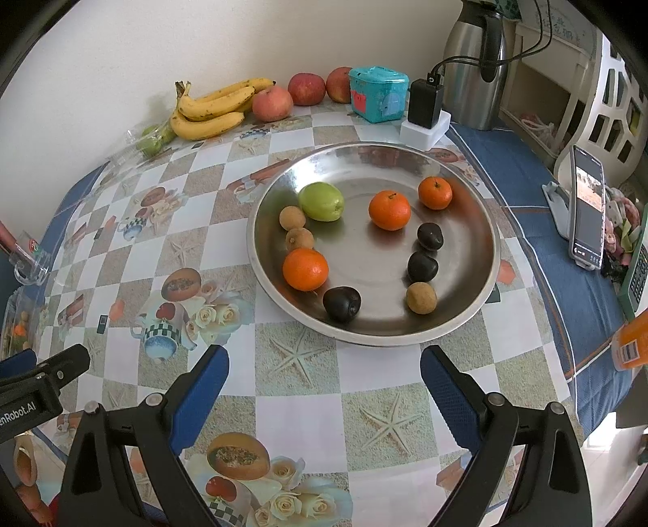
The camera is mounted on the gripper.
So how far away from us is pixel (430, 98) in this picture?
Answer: It's about 23.8 cm away.
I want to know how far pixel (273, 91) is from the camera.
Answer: Roughly 33.1 cm from the viewpoint.
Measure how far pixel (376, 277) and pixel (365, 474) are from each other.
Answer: Looks like 16.3 cm.
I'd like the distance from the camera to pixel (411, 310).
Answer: 19.6 cm from the camera.
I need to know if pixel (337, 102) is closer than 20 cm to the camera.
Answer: no
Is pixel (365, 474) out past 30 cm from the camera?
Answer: no
